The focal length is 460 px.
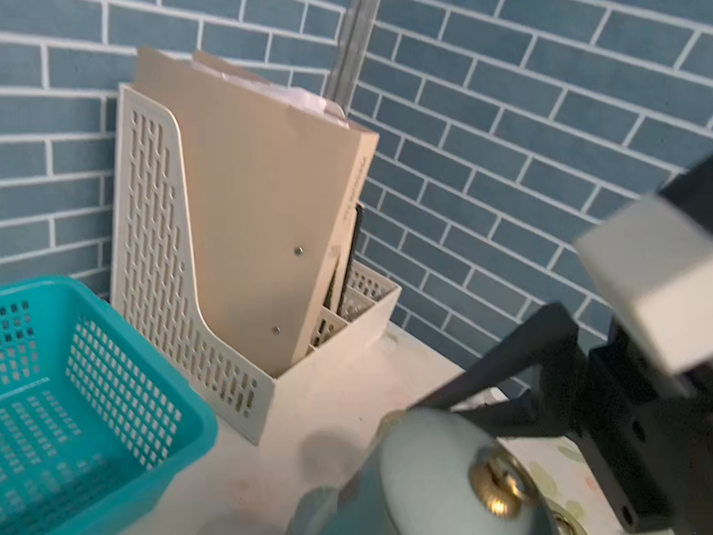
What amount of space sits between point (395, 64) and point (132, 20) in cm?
41.8

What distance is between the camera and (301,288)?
17.88 inches

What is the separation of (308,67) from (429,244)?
0.329 m

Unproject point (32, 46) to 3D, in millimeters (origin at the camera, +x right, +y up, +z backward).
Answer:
(-299, 190, -404)

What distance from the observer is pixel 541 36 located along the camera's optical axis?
0.680 meters

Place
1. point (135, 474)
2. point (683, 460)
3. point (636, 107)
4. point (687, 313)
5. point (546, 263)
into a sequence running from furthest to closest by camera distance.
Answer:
point (546, 263)
point (636, 107)
point (135, 474)
point (683, 460)
point (687, 313)

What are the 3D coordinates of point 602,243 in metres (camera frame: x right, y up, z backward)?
(0.064, 0.005, -0.138)

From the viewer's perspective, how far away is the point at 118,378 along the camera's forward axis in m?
0.410

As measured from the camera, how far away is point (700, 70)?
61.5 cm

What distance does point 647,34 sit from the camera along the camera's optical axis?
0.631 meters

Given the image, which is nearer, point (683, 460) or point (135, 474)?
point (683, 460)

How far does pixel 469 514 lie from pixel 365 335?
529mm

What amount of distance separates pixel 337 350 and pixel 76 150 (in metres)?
0.372

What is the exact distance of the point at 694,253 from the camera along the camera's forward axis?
0.384ft

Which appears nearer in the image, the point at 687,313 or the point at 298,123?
the point at 687,313

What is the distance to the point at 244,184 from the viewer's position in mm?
435

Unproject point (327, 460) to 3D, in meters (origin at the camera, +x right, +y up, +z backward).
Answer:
(-0.035, -0.205, -0.502)

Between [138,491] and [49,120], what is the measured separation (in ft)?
1.192

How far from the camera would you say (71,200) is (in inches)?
19.51

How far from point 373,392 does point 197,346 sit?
0.258 m

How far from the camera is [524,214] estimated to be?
73.3 centimetres

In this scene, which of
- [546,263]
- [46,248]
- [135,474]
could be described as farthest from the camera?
[546,263]

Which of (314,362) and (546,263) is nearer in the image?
(314,362)
